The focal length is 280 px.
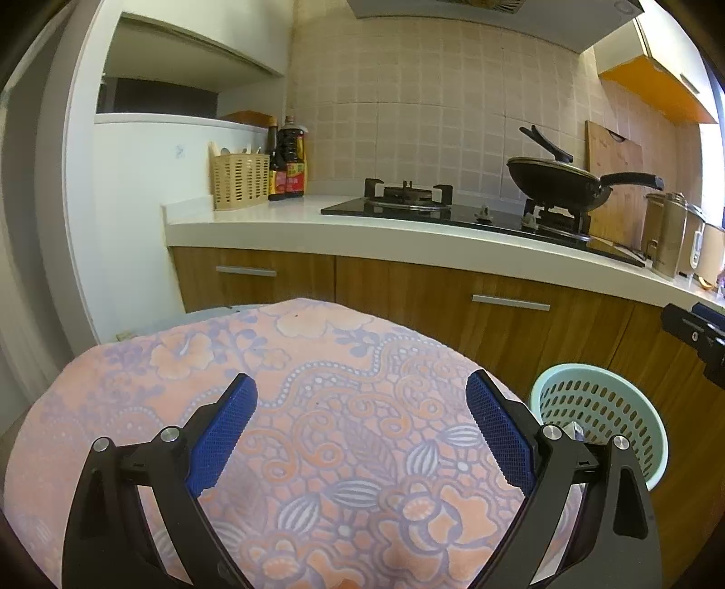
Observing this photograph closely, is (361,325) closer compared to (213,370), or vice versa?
(213,370)

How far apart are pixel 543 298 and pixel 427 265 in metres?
0.209

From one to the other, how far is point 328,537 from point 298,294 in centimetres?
41.0

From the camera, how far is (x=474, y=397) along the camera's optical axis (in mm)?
101

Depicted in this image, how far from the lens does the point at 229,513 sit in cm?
13.0

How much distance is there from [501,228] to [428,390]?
1.134ft

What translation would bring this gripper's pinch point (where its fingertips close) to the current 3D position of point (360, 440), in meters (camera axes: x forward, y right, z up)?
(0.070, -0.001, -0.076)

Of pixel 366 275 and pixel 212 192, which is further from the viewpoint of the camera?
pixel 212 192

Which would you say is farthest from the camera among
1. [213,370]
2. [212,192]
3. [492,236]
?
[212,192]

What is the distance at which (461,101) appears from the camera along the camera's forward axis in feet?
2.388

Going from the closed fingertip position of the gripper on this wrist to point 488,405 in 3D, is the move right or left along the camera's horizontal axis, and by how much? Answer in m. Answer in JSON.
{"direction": "right", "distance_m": 0.046}

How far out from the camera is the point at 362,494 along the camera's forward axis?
15.7 centimetres

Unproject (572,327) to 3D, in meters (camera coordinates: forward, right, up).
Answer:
(0.403, 0.381, -0.049)

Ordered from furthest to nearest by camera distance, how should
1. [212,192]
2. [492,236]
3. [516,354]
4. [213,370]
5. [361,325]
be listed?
[212,192] → [516,354] → [492,236] → [361,325] → [213,370]

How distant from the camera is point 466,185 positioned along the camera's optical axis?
85.5 centimetres

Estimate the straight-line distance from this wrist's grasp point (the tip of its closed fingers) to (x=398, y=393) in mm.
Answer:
132

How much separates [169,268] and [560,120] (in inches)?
50.70

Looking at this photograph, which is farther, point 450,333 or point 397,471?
point 450,333

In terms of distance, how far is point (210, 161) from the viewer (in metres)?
0.573

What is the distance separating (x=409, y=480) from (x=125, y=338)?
392 mm

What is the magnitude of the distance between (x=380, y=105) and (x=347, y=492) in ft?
3.376

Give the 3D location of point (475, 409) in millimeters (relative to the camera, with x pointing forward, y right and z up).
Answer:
(100, 45, -44)

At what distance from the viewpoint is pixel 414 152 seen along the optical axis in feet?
2.781

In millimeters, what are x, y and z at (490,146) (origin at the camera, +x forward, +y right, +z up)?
(775, 434, 523)

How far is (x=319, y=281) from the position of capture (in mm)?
472

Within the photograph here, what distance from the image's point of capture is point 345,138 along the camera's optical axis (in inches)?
34.31

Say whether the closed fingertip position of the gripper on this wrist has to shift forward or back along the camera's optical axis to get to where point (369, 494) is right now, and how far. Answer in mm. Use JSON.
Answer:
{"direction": "forward", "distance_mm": 26}
